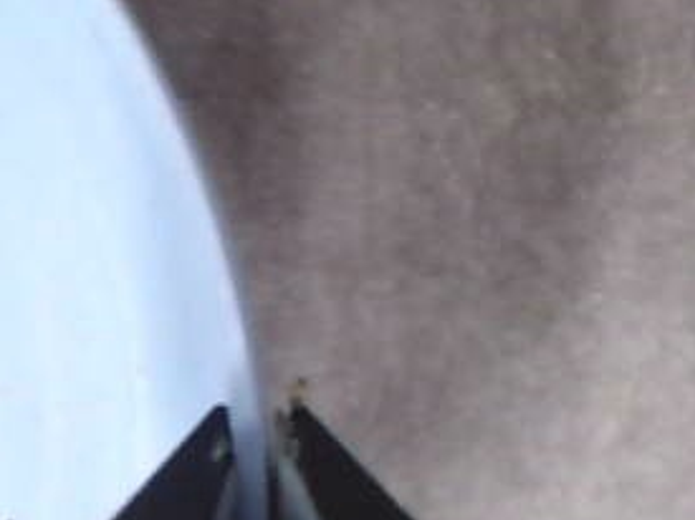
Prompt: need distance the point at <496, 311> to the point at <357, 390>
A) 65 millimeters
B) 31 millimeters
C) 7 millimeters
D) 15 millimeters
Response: B) 31 millimeters

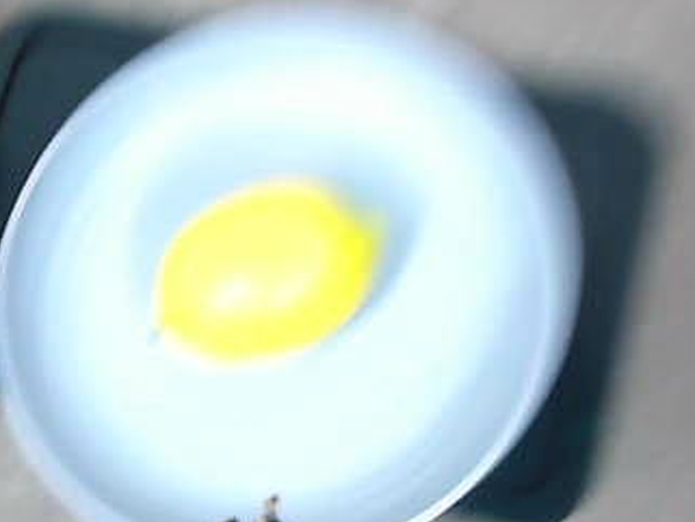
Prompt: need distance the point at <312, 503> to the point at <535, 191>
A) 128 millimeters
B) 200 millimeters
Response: A) 128 millimeters

